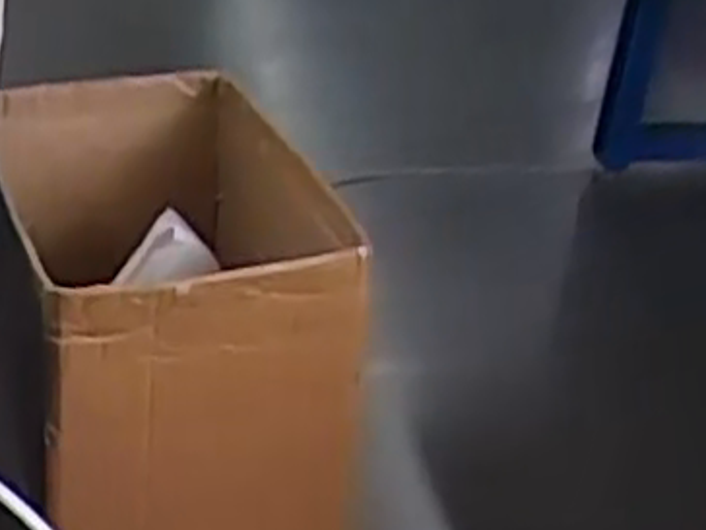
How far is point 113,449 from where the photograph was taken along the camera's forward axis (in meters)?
1.240

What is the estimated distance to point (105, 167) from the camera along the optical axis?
4.912 ft

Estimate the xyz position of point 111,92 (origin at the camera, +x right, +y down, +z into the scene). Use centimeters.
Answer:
(-25.3, -18.2, 139.8)

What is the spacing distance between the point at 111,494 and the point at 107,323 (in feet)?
0.804

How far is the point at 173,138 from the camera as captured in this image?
146.7 cm

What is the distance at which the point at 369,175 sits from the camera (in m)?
2.831

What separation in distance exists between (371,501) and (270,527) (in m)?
0.115

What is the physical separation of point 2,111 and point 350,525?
581mm

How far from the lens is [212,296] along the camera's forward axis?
1118 mm

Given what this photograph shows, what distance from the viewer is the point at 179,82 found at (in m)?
1.393

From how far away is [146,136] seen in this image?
58.15 inches

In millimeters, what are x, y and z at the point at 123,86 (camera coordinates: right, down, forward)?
(-238, -187, 1388)

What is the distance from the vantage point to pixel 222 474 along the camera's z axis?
131.4cm

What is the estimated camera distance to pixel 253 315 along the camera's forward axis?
1.155 meters

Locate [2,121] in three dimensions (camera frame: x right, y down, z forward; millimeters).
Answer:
(-378, -158, 1426)

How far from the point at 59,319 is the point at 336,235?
47.3 cm

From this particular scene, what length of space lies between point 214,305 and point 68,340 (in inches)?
5.03
